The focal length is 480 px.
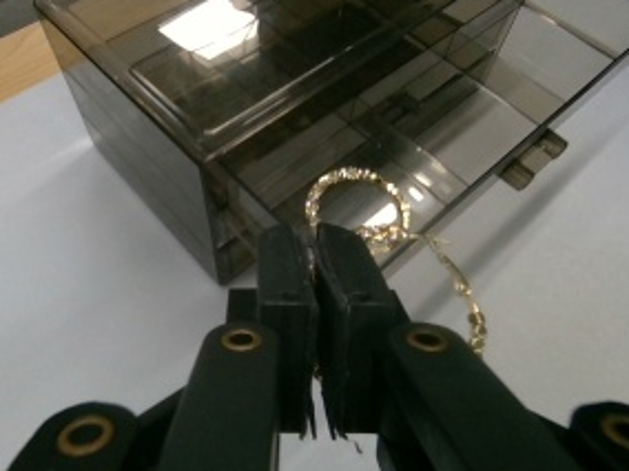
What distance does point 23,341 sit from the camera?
8.98 inches

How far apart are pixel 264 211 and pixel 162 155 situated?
58 millimetres

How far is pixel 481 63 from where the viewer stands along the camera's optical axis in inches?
12.53

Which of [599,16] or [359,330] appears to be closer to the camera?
[359,330]

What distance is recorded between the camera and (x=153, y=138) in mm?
188

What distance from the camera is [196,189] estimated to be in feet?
0.609

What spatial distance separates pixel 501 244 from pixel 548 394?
3.33 inches

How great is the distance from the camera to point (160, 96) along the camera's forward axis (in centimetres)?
18.1

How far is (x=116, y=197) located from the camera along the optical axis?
0.278m

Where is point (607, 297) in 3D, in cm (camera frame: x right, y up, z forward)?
(15.7, -3.4, 27.9)

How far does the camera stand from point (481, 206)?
0.995 feet

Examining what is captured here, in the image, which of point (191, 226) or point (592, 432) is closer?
point (592, 432)

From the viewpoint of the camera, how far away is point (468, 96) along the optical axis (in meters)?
0.349

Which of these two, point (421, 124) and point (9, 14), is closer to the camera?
point (421, 124)

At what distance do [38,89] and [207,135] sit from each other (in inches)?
8.68

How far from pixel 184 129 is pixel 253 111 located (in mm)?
28

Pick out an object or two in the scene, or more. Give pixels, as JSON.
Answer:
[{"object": "gold chain", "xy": [461, 292]}]

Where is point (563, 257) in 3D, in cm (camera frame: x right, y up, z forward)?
(13.9, -1.3, 29.0)
